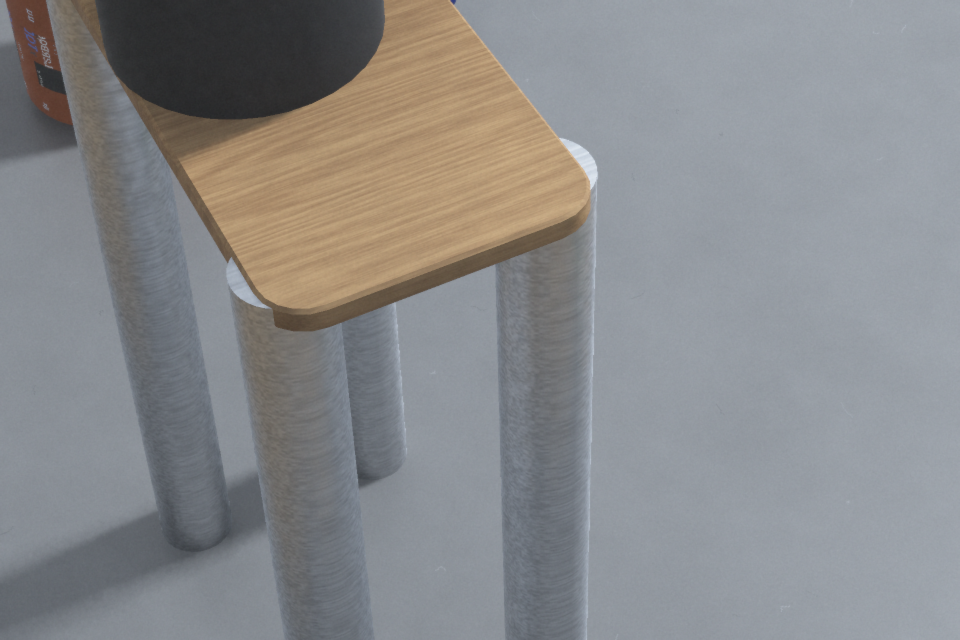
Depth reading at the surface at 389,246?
52.2 cm
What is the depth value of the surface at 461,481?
81.2 cm
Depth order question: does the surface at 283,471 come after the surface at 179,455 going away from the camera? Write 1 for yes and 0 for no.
0
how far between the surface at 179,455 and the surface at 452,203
25.2 cm
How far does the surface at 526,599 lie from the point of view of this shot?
65.6 cm
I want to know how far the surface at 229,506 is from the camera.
79.5 cm
